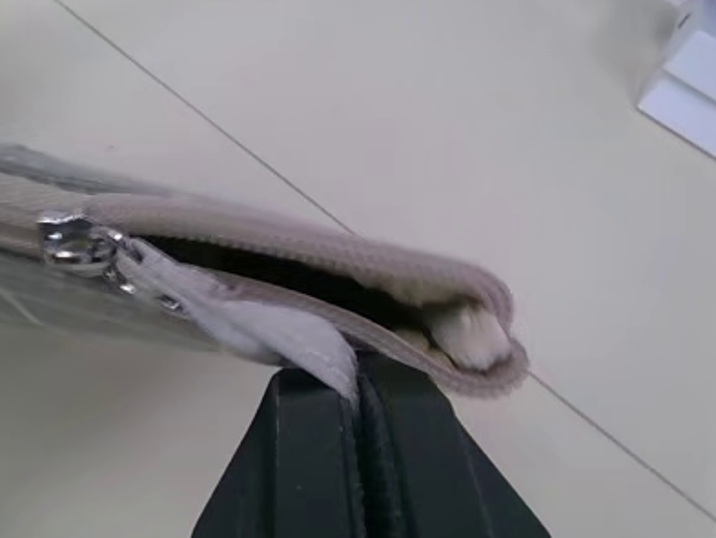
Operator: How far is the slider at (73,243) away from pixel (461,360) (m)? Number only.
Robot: 0.051
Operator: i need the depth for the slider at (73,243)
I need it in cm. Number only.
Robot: 8.2
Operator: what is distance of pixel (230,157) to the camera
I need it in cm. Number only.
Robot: 31.2
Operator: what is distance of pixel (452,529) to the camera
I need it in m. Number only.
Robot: 0.062
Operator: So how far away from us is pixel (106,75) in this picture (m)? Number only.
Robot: 0.316
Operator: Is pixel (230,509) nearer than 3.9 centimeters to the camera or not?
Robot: No.
